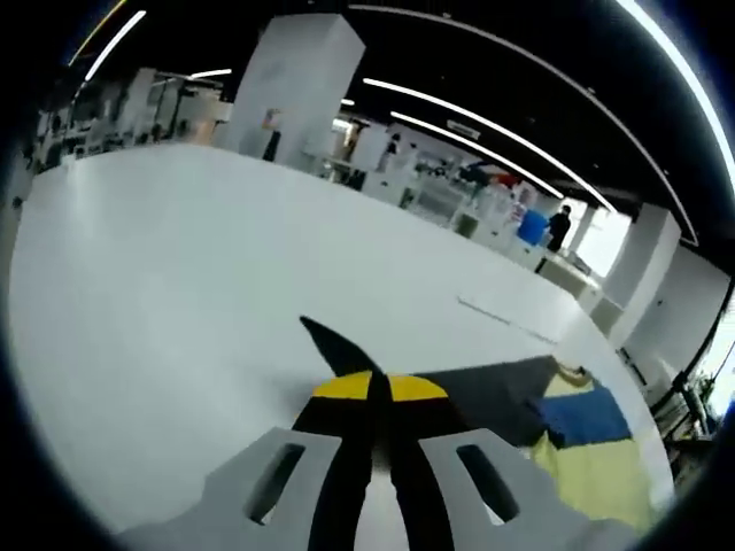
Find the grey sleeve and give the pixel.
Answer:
[327,342]

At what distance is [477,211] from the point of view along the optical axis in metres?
2.389

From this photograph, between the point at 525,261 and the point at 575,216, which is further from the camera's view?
the point at 575,216

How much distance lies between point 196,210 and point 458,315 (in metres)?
0.553

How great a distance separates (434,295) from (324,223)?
12.10 inches

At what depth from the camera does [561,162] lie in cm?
402.9

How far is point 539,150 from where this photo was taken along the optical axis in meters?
3.950

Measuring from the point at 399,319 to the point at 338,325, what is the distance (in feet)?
0.304

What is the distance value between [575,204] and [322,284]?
23.555ft

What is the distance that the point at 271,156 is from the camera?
222.2cm

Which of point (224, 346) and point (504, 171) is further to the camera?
point (504, 171)

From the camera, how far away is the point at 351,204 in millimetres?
807

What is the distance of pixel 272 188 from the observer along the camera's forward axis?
0.686 metres

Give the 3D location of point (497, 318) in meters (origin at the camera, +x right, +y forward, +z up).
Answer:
(0.244, 0.446, -0.099)

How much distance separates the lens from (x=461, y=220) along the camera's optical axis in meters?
2.363

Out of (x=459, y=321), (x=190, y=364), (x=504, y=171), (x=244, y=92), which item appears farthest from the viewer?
(x=504, y=171)

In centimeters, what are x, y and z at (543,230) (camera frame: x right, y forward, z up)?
(182.6, 220.9, 43.7)

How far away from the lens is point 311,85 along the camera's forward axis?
2.085 meters
